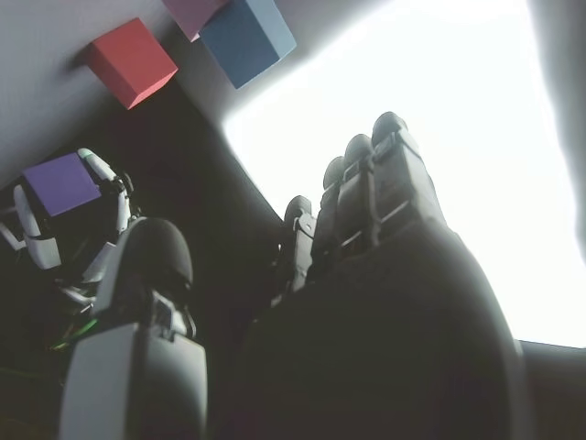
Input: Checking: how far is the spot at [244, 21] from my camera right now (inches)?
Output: 8.7 in
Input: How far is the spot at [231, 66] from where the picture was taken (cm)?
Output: 24.6 cm
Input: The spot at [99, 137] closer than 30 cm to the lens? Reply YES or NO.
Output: NO
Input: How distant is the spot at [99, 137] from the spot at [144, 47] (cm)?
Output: 51.0 cm
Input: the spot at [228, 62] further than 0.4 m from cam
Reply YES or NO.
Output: NO
